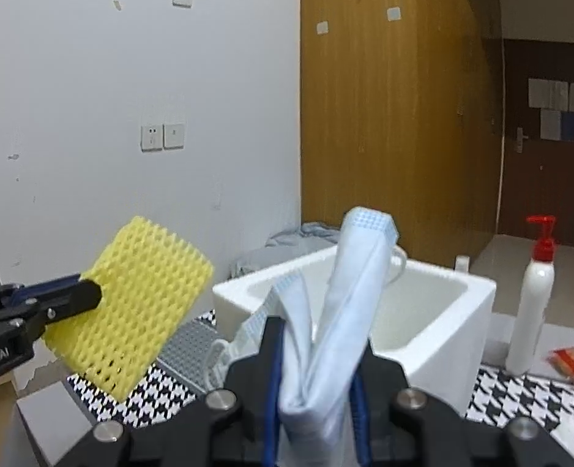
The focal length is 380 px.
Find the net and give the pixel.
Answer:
(136, 304)

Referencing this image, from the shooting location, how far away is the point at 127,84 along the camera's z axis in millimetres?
1074

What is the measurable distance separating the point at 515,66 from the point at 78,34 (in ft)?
12.317

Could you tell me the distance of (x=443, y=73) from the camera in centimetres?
160.6

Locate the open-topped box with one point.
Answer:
[430, 323]

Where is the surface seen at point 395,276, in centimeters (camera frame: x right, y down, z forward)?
(10.5, 4.2, 35.3)

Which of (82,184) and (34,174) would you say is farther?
(82,184)

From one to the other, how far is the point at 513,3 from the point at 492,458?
4281 mm

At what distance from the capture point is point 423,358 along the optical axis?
19.5cm

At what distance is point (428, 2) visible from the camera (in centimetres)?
135.8

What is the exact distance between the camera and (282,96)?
1.637 m

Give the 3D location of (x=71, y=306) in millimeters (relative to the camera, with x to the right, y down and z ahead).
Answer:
(-121, 41, 183)

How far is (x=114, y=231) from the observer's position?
3.740ft

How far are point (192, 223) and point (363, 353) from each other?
1349mm

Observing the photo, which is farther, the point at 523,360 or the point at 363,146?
the point at 363,146

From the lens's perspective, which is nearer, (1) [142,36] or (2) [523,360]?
(2) [523,360]

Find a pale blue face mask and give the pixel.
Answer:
[344,304]

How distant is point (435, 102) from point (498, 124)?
2030 millimetres

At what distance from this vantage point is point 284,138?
5.555 ft

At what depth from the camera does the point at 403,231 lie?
1.562 m
